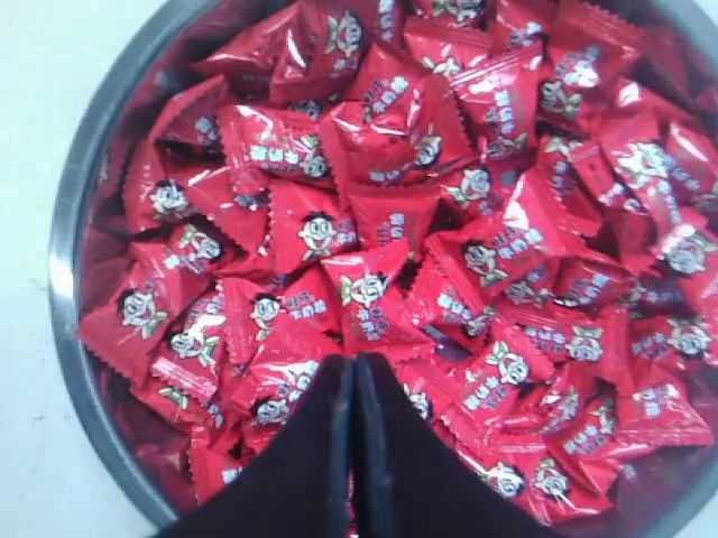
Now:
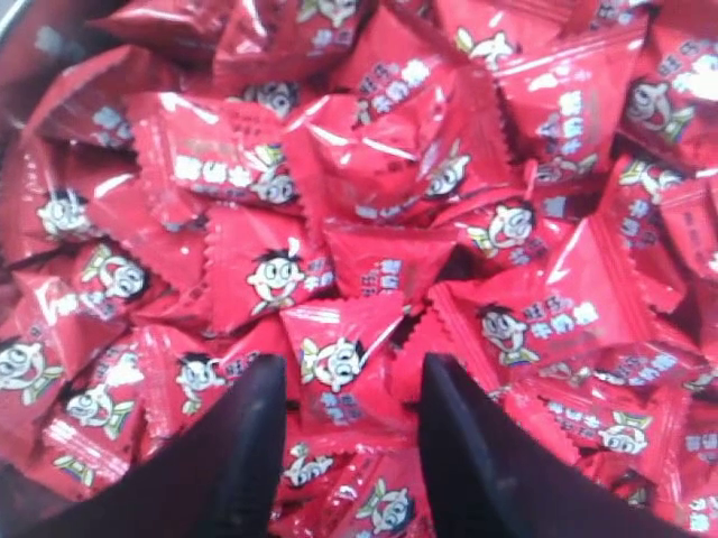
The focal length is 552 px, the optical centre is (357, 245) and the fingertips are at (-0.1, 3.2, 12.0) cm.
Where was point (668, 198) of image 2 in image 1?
[576, 154]
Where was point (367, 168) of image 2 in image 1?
[375, 143]
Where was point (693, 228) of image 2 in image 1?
[596, 173]
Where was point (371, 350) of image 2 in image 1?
[389, 278]
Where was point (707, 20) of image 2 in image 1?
[578, 40]
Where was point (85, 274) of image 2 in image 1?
[181, 242]
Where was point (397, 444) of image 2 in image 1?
[416, 353]
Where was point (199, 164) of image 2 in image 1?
[265, 149]
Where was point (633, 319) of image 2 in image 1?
[566, 238]
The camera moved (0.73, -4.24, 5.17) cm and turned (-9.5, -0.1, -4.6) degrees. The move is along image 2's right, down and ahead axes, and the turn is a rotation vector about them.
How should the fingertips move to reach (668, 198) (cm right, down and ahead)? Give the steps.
Match in image 1: (576, 154)
Lens distortion: small
Without the rotation = (576, 154) rotated by (9.5, 0.1, 4.6) degrees = (596, 75)
Parallax in y = 75 - 198 = -123 px
Pixels from centre = 75 - 245 = -170 px
Depth = (focal length * move down - pixels from centre * move ahead) / parallax = (552 * (-4.24) - (-170) * 5.17) / (-123) = (-2340.48 - (-878.9)) / (-123) = -1461.58 / (-123) = 11.9 cm
Right of the camera = (x - centre x) * depth / focal length = (668 - 357) * 11.9 / 552 = 6.7 cm
Down from the camera = (y - centre y) * depth / focal length = (198 - 245) * 11.9 / 552 = -1.0 cm
Offset = (right, down, depth) - fingertips = (6.7, -1.0, 11.9) - (-0.1, 3.2, 12.0) = (6.8, -4.2, -0.1) cm
Is that point where the fingertips would close? no
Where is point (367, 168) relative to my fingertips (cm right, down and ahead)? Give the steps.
Match in image 1: (375, 143)
Lens distortion: small
Without the rotation = (375, 143) rotated by (9.5, 0.1, 4.6) degrees = (389, 46)
Parallax in y = 46 - 168 = -122 px
Pixels from centre = 46 - 245 = -199 px
Depth = (focal length * move down - pixels from centre * move ahead) / parallax = (552 * (-4.24) - (-199) * 5.17) / (-122) = (-2340.48 - (-1028.83)) / (-122) = -1311.65 / (-122) = 10.8 cm
Right of the camera = (x - centre x) * depth / focal length = (367 - 357) * 10.8 / 552 = 0.2 cm
Down from the camera = (y - centre y) * depth / focal length = (168 - 245) * 10.8 / 552 = -1.5 cm
Offset = (right, down, depth) - fingertips = (0.2, -1.5, 10.8) - (-0.1, 3.2, 12.0) = (0.3, -4.7, -1.2) cm
Is that point where the fingertips would close? no
